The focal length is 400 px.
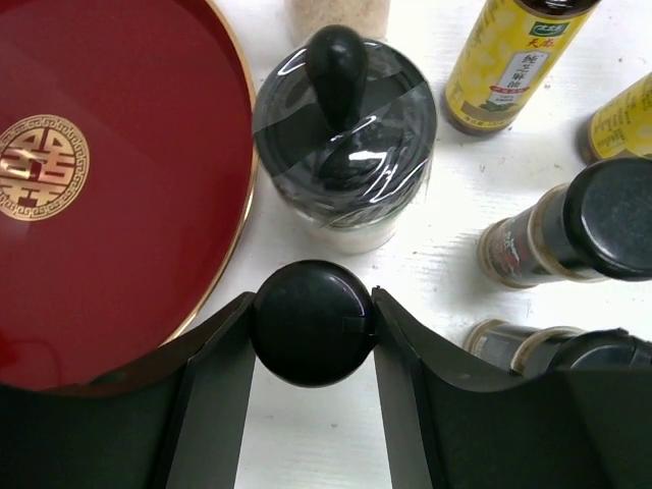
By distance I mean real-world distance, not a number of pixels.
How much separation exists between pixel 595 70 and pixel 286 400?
0.880 ft

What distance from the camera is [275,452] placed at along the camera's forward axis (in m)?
0.22

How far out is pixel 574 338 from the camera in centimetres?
12.5

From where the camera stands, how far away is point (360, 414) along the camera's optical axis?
22.2cm

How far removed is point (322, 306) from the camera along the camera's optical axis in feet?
0.42

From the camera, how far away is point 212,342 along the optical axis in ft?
0.31

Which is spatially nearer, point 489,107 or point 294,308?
point 294,308

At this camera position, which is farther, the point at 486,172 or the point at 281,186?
the point at 486,172

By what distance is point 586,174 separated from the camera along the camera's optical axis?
130mm

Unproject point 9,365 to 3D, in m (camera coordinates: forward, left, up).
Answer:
(0.235, 0.189, -0.070)

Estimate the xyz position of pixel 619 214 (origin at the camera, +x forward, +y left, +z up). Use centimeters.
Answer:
(12.4, -9.2, 1.1)

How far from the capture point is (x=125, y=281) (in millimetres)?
239

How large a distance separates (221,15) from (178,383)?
230mm

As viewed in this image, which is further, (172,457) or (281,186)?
(281,186)

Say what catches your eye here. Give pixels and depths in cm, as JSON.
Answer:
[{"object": "small bottle", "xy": [313, 322], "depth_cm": 12.6}, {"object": "black knob lid", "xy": [344, 132], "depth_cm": 12.6}, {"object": "red tray", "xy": [102, 204], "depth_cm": 24.8}]

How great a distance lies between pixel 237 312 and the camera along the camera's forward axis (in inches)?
4.72

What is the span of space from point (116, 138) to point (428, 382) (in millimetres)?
257

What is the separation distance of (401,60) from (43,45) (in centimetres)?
26.6
